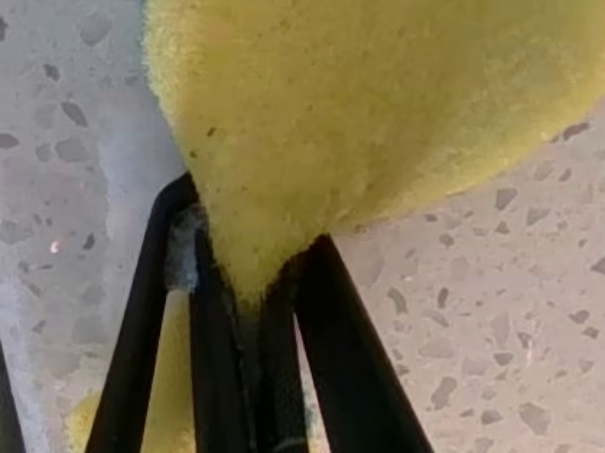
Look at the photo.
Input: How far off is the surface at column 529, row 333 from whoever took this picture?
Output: 16.8 centimetres
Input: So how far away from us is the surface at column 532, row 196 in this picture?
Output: 15.8 centimetres
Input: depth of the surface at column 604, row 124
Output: 15.5 centimetres
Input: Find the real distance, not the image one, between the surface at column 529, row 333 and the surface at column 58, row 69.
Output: 9.2 centimetres
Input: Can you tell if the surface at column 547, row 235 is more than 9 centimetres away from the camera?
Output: yes
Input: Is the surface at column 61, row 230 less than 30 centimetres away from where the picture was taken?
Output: yes
